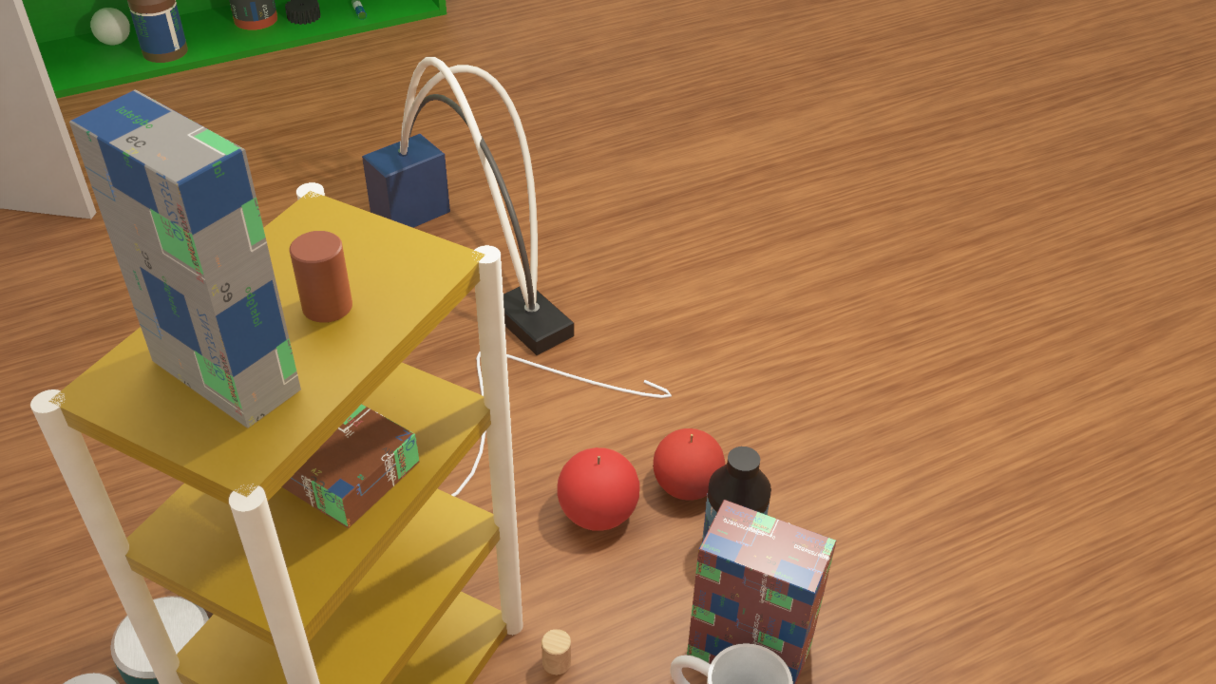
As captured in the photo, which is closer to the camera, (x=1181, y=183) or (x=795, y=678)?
(x=795, y=678)

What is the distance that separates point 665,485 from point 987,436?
37.4 centimetres

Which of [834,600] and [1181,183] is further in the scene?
[1181,183]

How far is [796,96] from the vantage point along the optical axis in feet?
5.882

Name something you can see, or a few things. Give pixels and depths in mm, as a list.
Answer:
- cylinder (321, 275): 713 mm

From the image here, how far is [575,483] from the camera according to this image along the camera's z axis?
1.137 m

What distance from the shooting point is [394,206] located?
58.84 inches

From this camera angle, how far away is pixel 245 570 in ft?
2.535

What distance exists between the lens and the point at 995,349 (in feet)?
4.542

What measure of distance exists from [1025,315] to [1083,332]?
69 millimetres

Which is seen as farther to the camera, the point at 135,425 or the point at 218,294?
the point at 135,425

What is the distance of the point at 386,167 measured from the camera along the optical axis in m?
1.471

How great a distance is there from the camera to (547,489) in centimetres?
121.7

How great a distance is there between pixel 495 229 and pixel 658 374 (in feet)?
1.112

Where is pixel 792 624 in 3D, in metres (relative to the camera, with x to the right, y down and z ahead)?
(0.154, 0.236, 0.974)

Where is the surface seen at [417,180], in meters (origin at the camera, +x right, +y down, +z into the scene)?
(-0.243, -0.207, 1.494)

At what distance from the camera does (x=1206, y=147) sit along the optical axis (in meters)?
1.706

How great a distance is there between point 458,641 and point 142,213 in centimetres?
58.4
